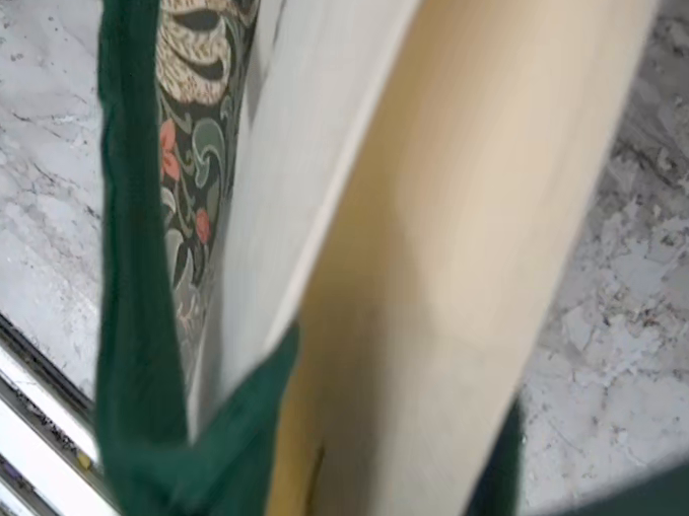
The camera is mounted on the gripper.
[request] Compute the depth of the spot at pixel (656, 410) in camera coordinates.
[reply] 31.9 cm
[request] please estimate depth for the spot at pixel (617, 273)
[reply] 31.8 cm
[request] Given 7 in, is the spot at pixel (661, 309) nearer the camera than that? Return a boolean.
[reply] false
